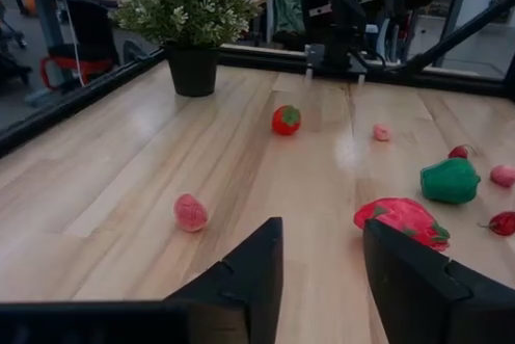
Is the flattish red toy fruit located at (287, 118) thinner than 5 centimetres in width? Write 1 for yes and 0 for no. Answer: 1
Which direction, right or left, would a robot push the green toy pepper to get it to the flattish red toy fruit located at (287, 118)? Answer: left
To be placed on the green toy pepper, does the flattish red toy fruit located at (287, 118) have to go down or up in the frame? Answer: down
